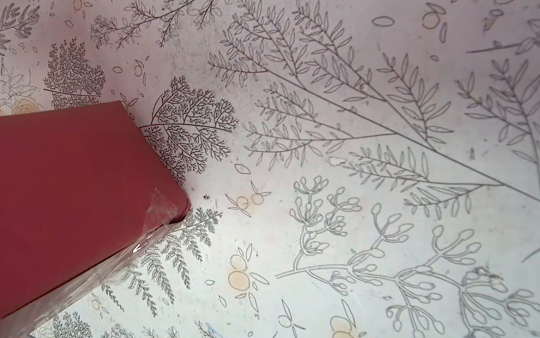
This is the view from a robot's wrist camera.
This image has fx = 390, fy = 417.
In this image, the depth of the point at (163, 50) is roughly 21.7 centimetres.
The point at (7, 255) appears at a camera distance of 12.2 centimetres.
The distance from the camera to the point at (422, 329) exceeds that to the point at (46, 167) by 4.8 centimetres.
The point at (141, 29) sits 21.8 centimetres from the camera.
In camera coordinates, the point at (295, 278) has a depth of 21.8 centimetres.
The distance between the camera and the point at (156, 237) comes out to 22.3 centimetres.
